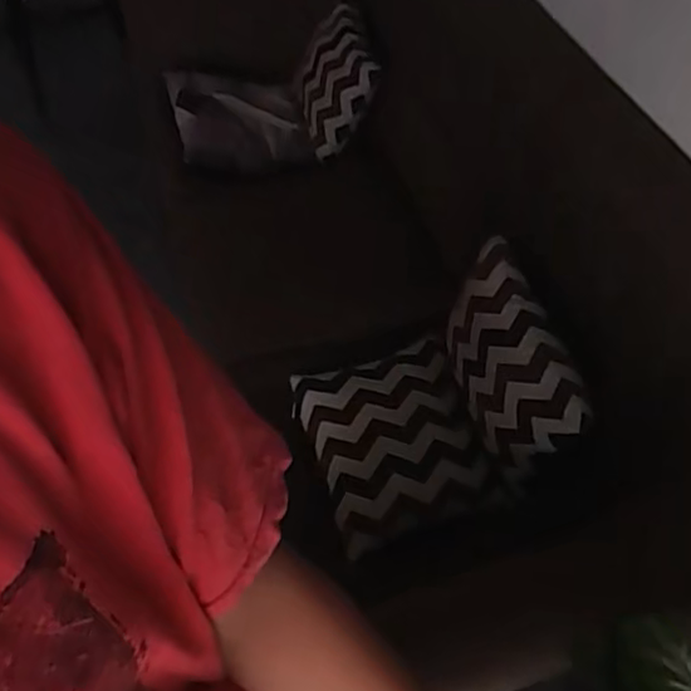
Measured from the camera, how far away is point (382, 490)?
1161mm

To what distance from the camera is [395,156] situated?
5.365ft

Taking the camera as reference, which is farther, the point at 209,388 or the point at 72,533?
the point at 209,388

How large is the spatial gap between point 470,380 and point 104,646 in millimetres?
958

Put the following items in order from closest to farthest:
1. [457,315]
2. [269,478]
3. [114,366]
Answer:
1. [114,366]
2. [269,478]
3. [457,315]

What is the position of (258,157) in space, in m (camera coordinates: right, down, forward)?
(-0.215, -0.462, 1.779)

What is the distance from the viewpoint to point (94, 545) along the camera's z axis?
0.849ft

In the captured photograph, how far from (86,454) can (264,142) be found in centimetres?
163.1

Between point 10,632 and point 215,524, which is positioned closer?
point 10,632

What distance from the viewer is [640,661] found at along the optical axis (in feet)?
1.974

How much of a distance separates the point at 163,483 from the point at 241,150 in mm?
1590

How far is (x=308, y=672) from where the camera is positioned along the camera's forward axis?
0.432 meters

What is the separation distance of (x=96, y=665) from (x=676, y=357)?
0.894 m

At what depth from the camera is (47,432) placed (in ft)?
0.778

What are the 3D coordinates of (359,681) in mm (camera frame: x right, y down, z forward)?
(9, 204, 439)

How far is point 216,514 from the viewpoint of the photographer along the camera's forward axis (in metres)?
0.353

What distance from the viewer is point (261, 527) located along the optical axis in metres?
0.388

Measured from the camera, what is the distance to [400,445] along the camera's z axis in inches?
46.59

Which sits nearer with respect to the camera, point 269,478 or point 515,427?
point 269,478

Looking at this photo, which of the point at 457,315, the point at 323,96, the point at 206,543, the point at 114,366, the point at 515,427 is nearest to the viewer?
the point at 114,366

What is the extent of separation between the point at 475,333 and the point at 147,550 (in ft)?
3.011

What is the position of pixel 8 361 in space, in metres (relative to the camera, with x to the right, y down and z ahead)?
(-0.104, 0.005, 0.222)

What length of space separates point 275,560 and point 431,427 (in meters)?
0.780
